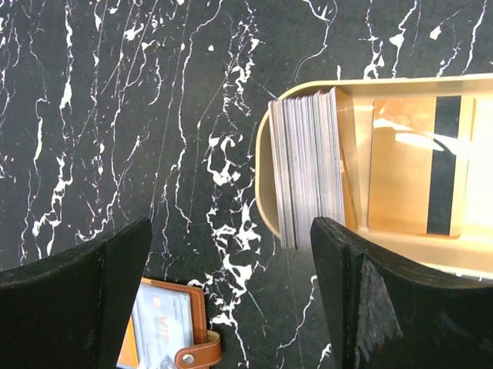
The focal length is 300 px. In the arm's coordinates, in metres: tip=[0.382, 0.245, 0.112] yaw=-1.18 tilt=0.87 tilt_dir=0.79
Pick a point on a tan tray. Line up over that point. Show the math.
Tan tray: pixel (467, 253)
Going straight down, the gripper lands at: (264, 206)
Error right in the picture ≈ 0.118 m
Error up in the picture ≈ -0.025 m
Picture right, in the arm's axes = (cos(yaw), sin(yaw)) = (cos(-1.18), sin(-1.18)) = (0.381, -0.925)
Picture up, in the arm's axes = (-sin(yaw), cos(yaw)) = (0.925, 0.381)
Move = error right × picture right + error up × picture up = 0.118 × (0.381, -0.925) + (-0.025) × (0.925, 0.381) = (0.022, -0.119) m
New position = tip + move = (0.382, 0.245) + (0.022, -0.119) = (0.404, 0.126) m
Length of the move = √(0.022² + (-0.119)²) = 0.121 m
Lined up before moving (within 0.02 m)? 0.121 ≥ 0.02, so no
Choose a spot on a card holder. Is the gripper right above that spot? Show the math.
Card holder: pixel (202, 355)
Going straight down, the gripper lands at: (264, 206)
Error right in the picture ≈ -0.063 m
Error up in the picture ≈ -0.137 m
Picture right, in the arm's axes = (cos(yaw), sin(yaw)) = (cos(-1.18), sin(-1.18)) = (0.381, -0.925)
Picture up, in the arm's axes = (-sin(yaw), cos(yaw)) = (0.925, 0.381)
Move = error right × picture right + error up × picture up = -0.063 × (0.381, -0.925) + (-0.137) × (0.925, 0.381) = (-0.151, 0.006) m
New position = tip + move = (0.382, 0.245) + (-0.151, 0.006) = (0.231, 0.251) m
Length of the move = √((-0.151)² + 0.006²) = 0.151 m
Lined up (within 0.02 m)? 0.151 ≥ 0.02, so no
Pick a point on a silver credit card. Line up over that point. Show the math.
Silver credit card: pixel (162, 313)
Going straight down, the gripper lands at: (264, 206)
Error right in the picture ≈ -0.111 m
Error up in the picture ≈ -0.113 m
Picture right, in the arm's axes = (cos(yaw), sin(yaw)) = (cos(-1.18), sin(-1.18)) = (0.381, -0.925)
Picture up, in the arm's axes = (-sin(yaw), cos(yaw)) = (0.925, 0.381)
Move = error right × picture right + error up × picture up = -0.111 × (0.381, -0.925) + (-0.113) × (0.925, 0.381) = (-0.147, 0.060) m
New position = tip + move = (0.382, 0.245) + (-0.147, 0.060) = (0.235, 0.305) m
Length of the move = √((-0.147)² + 0.060²) = 0.159 m
Lined up before moving (within 0.02 m)? 0.159 ≥ 0.02, so no
